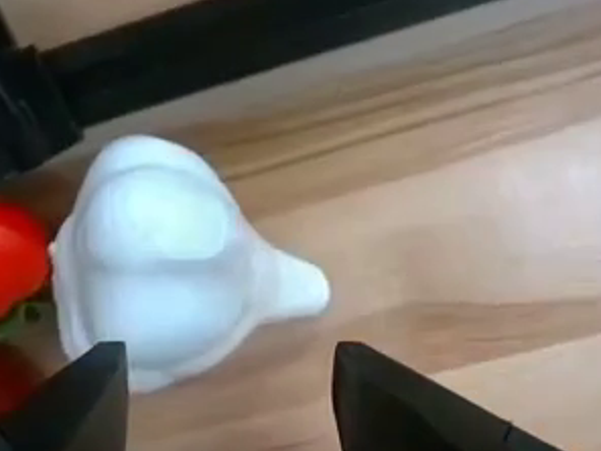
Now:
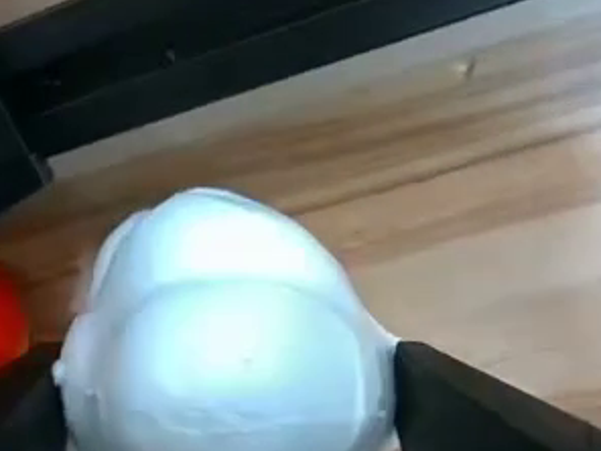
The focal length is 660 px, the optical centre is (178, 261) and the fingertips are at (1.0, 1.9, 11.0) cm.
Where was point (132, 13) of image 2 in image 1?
[142, 39]
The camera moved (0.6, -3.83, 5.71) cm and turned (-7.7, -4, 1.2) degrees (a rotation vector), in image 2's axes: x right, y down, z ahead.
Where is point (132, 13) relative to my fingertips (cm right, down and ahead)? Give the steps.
In image 1: (142, 39)
Lens distortion: small
With the camera's turn undone = (142, 39) rotated by (7.7, 4, -1.2) degrees = (182, -64)
Disparity in y = -64 - 13 = -77 px
Pixels from centre = -64 - 261 = -325 px
Depth = (focal length * move down - pixels from centre * move ahead) / disparity = (660 * (-3.83) - (-325) * 5.71) / (-77) = (-2527.8 - (-1855.75)) / (-77) = -672.05 / (-77) = 8.7 cm
Right of the camera = (x - centre x) * depth / focal length = (132 - 178) * 8.7 / 660 = -0.6 cm
Down from the camera = (y - centre y) * depth / focal length = (13 - 261) * 8.7 / 660 = -3.3 cm
From the fingertips = (right, down, depth) - fingertips = (-0.6, -3.3, 8.7) - (1.0, 1.9, 11.0) = (-1.6, -5.2, -2.3) cm
Between the fingers? no
